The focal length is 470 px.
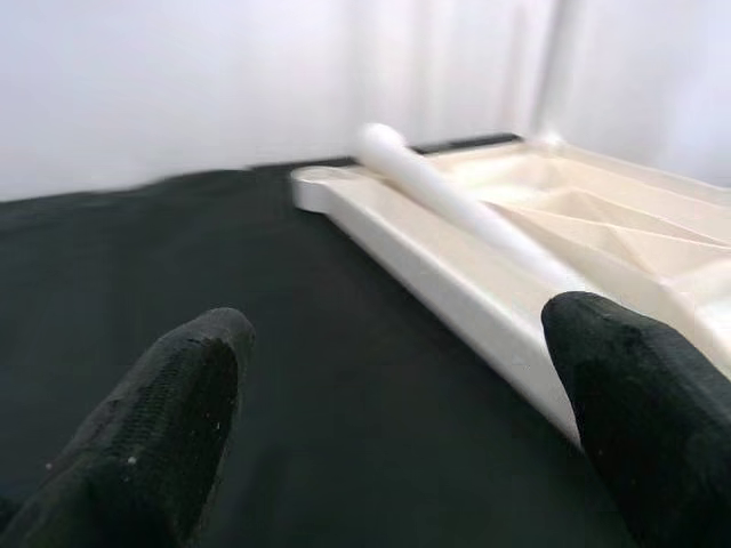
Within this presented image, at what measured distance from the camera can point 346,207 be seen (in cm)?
43.3

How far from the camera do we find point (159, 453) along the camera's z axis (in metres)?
0.059

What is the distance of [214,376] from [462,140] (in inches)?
30.04

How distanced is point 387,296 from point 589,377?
27.3 centimetres

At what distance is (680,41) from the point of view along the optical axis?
856 mm

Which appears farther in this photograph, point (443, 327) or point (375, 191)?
point (375, 191)

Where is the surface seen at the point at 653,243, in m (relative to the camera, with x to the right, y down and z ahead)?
(0.209, -0.022, 0.336)

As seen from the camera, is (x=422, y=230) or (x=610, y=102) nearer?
(x=422, y=230)

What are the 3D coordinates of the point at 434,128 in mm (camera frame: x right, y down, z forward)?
(107, -233, 746)

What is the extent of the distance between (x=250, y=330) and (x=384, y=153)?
39.7 centimetres

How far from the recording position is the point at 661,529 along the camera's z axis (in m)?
0.063

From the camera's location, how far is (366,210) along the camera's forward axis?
0.406 metres

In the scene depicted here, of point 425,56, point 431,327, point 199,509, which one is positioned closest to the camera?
point 199,509

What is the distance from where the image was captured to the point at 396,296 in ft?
1.153

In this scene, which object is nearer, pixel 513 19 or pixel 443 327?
pixel 443 327

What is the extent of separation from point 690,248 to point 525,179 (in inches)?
8.08

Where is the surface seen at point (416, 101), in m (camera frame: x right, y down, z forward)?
(0.074, -0.263, 0.708)

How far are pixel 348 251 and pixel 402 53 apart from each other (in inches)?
15.23

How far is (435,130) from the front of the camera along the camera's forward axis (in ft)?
2.454

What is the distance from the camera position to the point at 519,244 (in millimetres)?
330

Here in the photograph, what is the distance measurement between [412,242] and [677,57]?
85.2cm

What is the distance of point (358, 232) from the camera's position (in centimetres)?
41.9

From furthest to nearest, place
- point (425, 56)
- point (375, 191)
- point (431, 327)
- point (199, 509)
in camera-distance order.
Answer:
point (425, 56) → point (375, 191) → point (431, 327) → point (199, 509)
